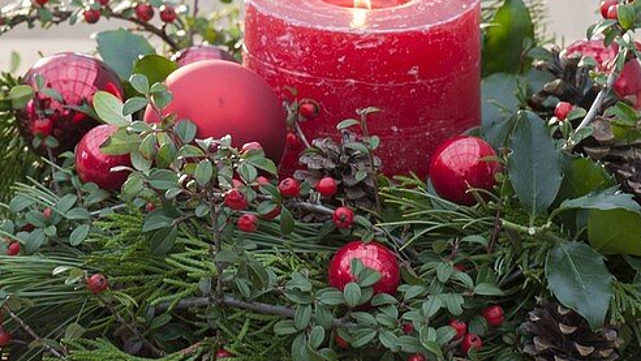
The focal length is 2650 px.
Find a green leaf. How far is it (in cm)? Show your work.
Position in the image: (534, 163)
Edge pixels: (528, 112), (540, 214)
Apparent size = sqrt((540 - 528)**2 + (214 - 112)**2) = 103 px
Real size ~ 4.2 cm
Depth = focal length * real size / apparent size = 2650 * 4.2 / 103 = 108.1 cm
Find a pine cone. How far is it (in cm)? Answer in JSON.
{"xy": [567, 344], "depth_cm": 106.7}
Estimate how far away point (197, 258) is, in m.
1.087
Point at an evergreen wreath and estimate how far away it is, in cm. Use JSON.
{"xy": [373, 353], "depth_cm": 107.6}
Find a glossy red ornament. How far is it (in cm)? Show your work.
Position in the image: (227, 104)
Edge pixels: (164, 81), (284, 127)
Apparent size = sqrt((284 - 164)**2 + (127 - 81)**2) = 129 px
Real size ~ 5.4 cm
Depth = focal length * real size / apparent size = 2650 * 5.4 / 129 = 110.9 cm
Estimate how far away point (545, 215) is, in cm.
109.7
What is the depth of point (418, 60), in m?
1.132
